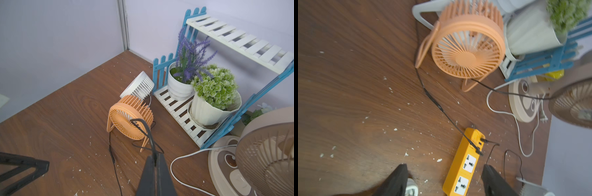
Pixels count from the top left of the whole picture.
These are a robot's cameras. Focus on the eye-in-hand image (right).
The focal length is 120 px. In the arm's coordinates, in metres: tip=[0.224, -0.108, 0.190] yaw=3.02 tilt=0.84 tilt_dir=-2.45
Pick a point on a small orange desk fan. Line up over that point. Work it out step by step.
Small orange desk fan: pixel (466, 50)
Where the gripper would land: (392, 134)
Gap right in the picture ~ 0.091 m
Gap up in the picture ~ 0.140 m
Picture right, in the arm's axes = (cos(yaw), sin(yaw)) = (cos(3.02), sin(3.02)) = (-0.993, 0.121)
Picture up, in the arm's axes = (-sin(yaw), cos(yaw)) = (-0.121, -0.993)
Move = gap right * picture right + gap up * picture up = 0.091 * (-0.993, 0.121) + 0.140 * (-0.121, -0.993) = (-0.107, -0.128) m
Target = tip + move = (0.224, -0.108) + (-0.107, -0.128) = (0.117, -0.236) m
Distance to move = sqrt((-0.107)**2 + (-0.128)**2) = 0.167 m
Lined up already (within 0.02 m)? 0.167 >= 0.02, so no
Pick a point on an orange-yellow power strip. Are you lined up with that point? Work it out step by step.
Orange-yellow power strip: pixel (464, 165)
Where the gripper would land: (392, 134)
Gap right in the picture ~ 0.151 m
Gap up in the picture ~ -0.077 m
Picture right, in the arm's axes = (cos(yaw), sin(yaw)) = (cos(3.02), sin(3.02)) = (-0.993, 0.121)
Picture up, in the arm's axes = (-sin(yaw), cos(yaw)) = (-0.121, -0.993)
Move = gap right * picture right + gap up * picture up = 0.151 * (-0.993, 0.121) + (-0.077) * (-0.121, -0.993) = (-0.141, 0.095) m
Target = tip + move = (0.224, -0.108) + (-0.141, 0.095) = (0.083, -0.013) m
Distance to move = sqrt((-0.141)**2 + 0.095**2) = 0.170 m
Lined up (within 0.02 m)? 0.170 >= 0.02, so no
